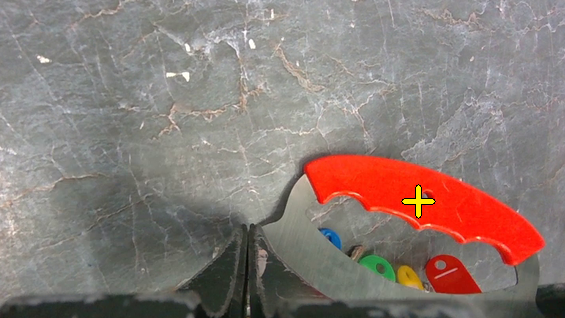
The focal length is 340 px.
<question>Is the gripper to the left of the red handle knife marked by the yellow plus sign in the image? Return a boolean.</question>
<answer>True</answer>
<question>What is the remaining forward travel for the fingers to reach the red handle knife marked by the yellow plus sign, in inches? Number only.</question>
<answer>0.6</answer>
